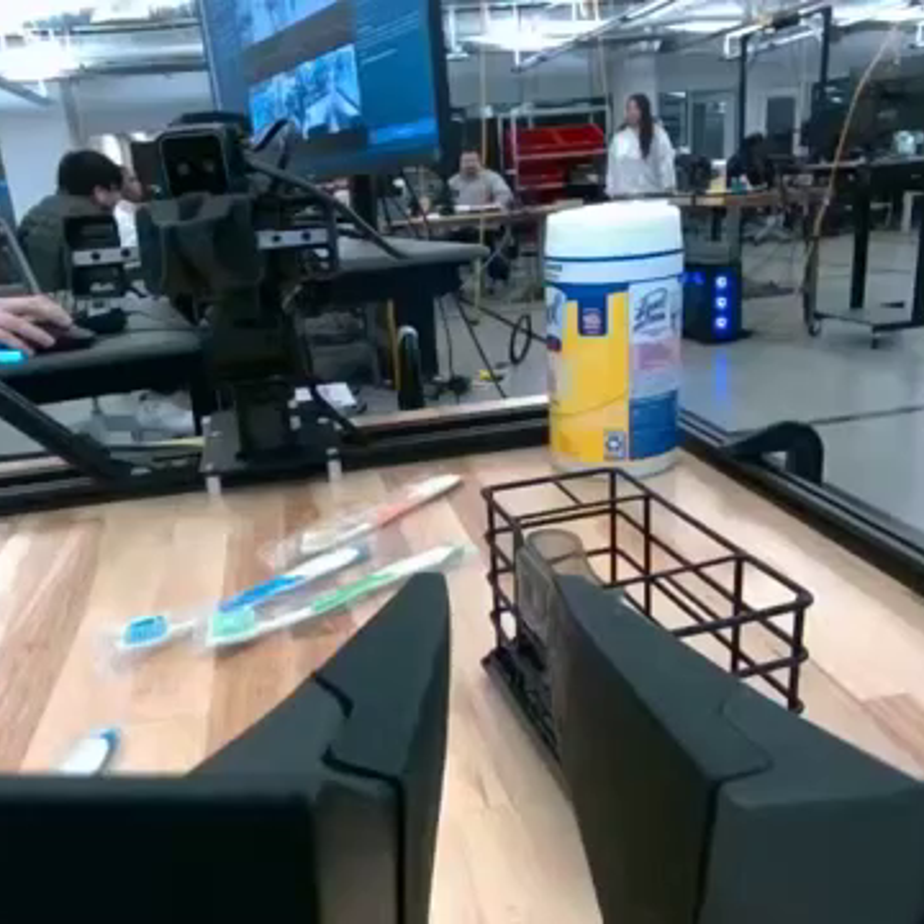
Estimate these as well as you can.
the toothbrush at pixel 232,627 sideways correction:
12 cm to the left.
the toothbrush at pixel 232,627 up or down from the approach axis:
Down.
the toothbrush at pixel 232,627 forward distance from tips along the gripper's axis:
34 cm.
